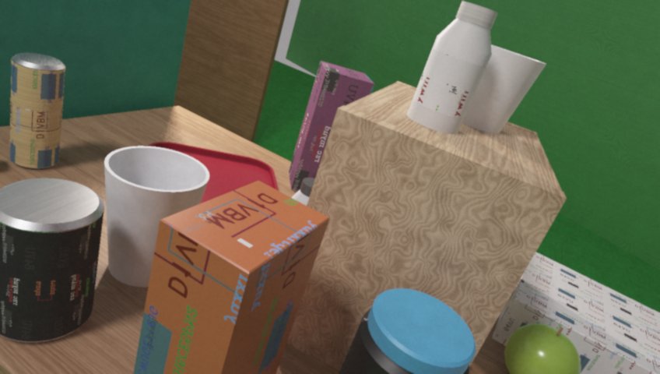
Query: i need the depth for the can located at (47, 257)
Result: 32.0 centimetres
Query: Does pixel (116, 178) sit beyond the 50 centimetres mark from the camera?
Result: no
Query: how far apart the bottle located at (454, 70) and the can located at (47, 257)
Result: 33.3 centimetres
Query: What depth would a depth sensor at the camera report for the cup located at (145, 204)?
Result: 39.0 centimetres
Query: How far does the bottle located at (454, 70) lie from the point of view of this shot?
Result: 36.2 centimetres
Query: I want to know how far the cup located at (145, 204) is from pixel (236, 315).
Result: 19.4 centimetres
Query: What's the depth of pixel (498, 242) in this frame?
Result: 33.7 centimetres
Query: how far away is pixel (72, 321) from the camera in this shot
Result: 36.1 centimetres
